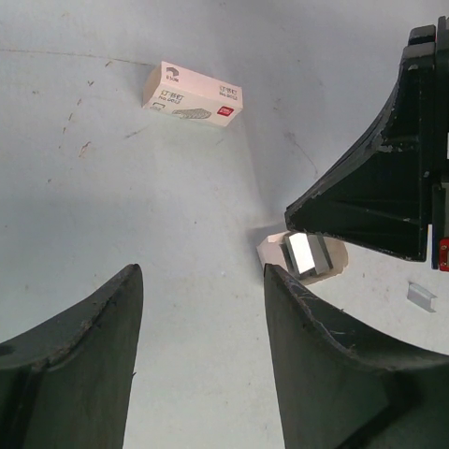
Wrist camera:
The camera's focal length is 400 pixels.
Question: I'd like the distance from the camera to the small cardboard box at (x=189, y=95). Use centimetres. Reply in plain English.
Answer: Looks like 23.2cm.

